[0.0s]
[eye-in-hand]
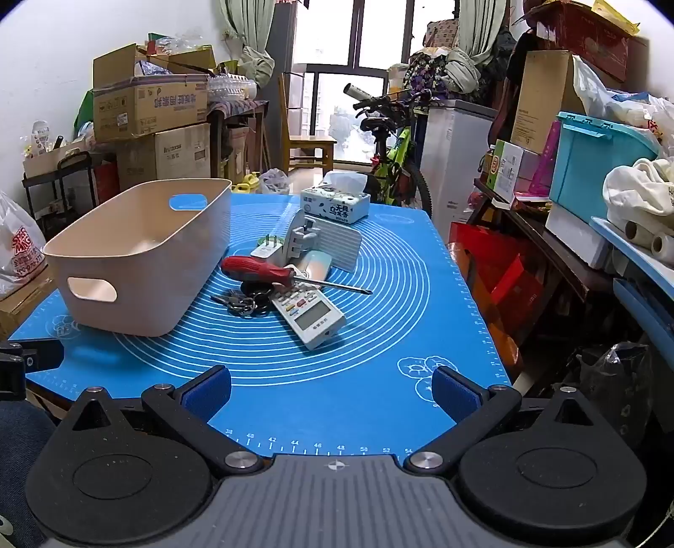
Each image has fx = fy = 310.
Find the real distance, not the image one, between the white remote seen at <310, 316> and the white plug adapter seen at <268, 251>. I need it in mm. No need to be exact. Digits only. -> 128
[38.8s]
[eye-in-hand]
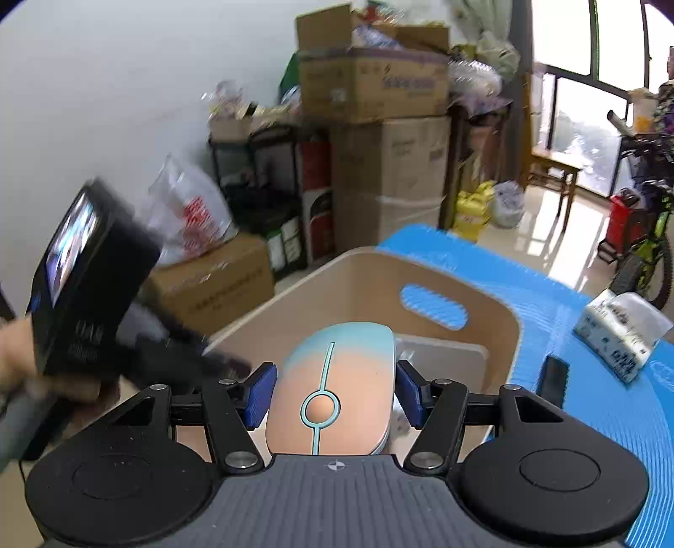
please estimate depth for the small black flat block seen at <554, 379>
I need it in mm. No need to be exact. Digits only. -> 308
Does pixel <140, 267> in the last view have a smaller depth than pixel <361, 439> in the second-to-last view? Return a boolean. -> True
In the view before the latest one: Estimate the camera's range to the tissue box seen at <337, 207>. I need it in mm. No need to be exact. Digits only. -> 643
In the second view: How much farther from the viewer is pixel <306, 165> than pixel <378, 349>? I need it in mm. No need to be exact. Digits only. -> 931
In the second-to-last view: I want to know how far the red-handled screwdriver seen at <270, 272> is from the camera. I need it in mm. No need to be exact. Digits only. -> 381
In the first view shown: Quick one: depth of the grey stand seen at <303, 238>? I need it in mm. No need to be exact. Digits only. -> 444
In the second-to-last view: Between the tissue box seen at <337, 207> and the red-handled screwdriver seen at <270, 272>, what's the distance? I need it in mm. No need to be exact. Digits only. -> 316
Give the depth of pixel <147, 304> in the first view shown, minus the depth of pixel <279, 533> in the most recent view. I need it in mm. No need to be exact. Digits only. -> 252
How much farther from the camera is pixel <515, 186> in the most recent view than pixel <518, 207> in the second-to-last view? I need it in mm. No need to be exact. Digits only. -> 631
